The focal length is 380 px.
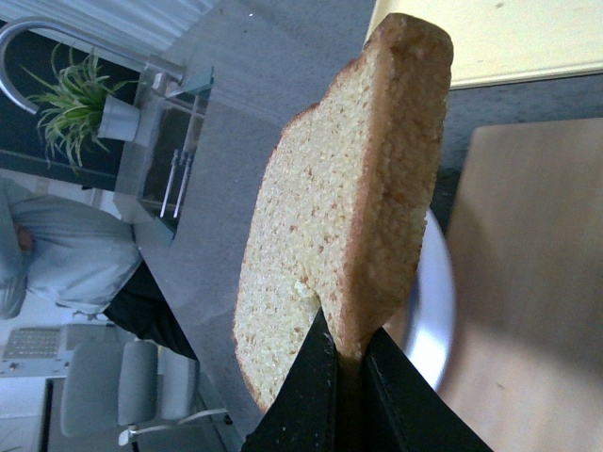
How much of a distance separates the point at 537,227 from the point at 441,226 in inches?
2.35

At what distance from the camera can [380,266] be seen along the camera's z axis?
79 millimetres

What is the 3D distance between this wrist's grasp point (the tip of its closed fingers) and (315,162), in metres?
0.047

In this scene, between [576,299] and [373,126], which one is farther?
[576,299]

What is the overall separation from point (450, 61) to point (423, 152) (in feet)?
0.073

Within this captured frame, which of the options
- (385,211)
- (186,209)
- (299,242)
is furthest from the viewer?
(186,209)

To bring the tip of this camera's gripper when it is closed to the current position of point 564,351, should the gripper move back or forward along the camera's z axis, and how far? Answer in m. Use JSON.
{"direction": "forward", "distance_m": 0.053}

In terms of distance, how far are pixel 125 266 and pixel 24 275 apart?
256 millimetres

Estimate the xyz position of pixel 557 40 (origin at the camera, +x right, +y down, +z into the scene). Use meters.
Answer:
(0.130, -0.097, 0.189)

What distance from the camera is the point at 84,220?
1118mm

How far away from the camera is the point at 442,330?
0.189 m

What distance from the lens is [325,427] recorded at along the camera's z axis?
61mm

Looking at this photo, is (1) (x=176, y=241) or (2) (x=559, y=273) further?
(1) (x=176, y=241)

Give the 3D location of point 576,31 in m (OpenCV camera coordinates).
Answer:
(0.135, -0.098, 0.183)

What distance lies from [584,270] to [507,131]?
7.8 centimetres

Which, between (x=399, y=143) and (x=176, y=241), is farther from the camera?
(x=176, y=241)

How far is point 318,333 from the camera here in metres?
0.083

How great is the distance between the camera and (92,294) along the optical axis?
1121 millimetres

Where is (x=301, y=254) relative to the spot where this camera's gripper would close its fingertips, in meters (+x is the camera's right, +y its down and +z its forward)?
(-0.008, -0.015, 0.014)

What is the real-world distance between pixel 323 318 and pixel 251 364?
68mm

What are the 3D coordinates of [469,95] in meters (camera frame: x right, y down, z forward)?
(0.103, -0.083, 0.229)

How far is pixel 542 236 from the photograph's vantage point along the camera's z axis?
167mm

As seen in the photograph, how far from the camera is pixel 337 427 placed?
0.249 feet

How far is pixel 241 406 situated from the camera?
1.378 feet

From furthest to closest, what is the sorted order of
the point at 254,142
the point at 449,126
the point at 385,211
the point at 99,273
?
1. the point at 99,273
2. the point at 254,142
3. the point at 449,126
4. the point at 385,211

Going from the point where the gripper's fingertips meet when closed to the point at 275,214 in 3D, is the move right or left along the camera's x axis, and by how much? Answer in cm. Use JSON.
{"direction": "left", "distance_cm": 1.9}

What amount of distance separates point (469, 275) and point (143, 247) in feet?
3.398
